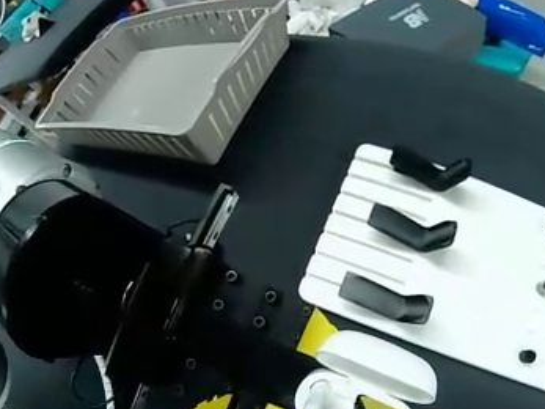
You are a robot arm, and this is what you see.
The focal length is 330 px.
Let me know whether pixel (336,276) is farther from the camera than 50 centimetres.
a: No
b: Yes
a: No
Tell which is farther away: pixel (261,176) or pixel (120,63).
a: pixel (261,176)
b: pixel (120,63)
b: pixel (120,63)
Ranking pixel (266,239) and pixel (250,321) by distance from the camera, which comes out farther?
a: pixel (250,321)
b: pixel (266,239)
b: pixel (266,239)
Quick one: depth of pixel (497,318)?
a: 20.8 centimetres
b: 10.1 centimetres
a: 20.8 centimetres
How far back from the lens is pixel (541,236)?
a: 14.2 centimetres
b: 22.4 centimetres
b: 22.4 centimetres
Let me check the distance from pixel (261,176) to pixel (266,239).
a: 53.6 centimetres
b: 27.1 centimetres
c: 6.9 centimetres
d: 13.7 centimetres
c: 6.9 centimetres
